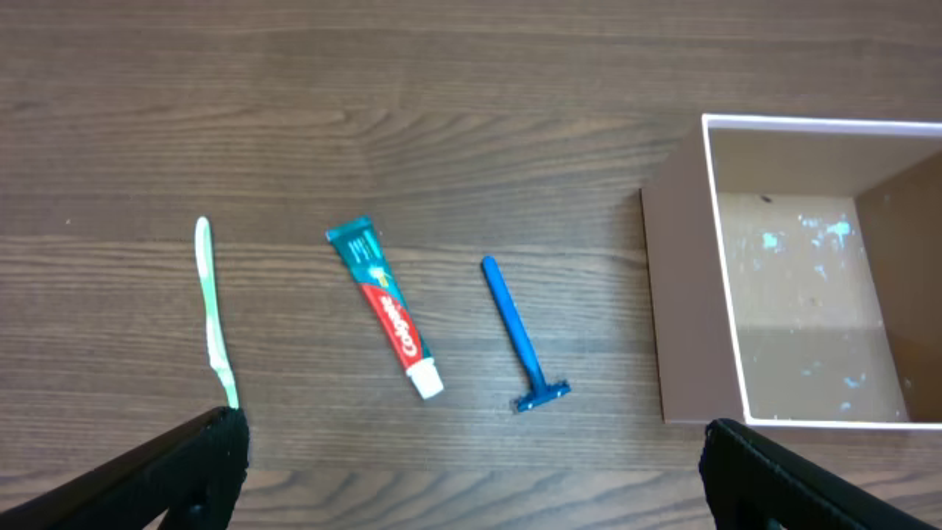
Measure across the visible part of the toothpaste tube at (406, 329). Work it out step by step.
True size: about 14.4 cm
Edge pixels: (345, 224), (442, 389)
Apparent size = sqrt((442 - 345)^2 + (389 - 224)^2) = 191 px
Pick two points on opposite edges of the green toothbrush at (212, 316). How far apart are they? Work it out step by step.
True size: about 13.5 cm
Edge pixels: (197, 220), (226, 397)
Apparent size = sqrt((226 - 197)^2 + (397 - 220)^2) = 179 px
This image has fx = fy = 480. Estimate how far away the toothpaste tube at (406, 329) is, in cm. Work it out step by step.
Distance = focal length * true size / apparent size = 480 * 14.4 / 191 = 36.2 cm
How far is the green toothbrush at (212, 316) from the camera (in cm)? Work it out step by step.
Distance = focal length * true size / apparent size = 480 * 13.5 / 179 = 36.2 cm
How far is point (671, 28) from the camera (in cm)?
44.8
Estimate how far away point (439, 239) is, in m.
0.37
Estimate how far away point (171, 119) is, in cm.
39.4
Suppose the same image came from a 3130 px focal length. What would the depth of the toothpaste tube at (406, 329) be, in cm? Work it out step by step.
Distance = focal length * true size / apparent size = 3130 * 14.4 / 191 = 236.0 cm
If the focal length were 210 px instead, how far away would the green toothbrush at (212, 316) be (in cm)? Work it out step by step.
Distance = focal length * true size / apparent size = 210 * 13.5 / 179 = 15.8 cm
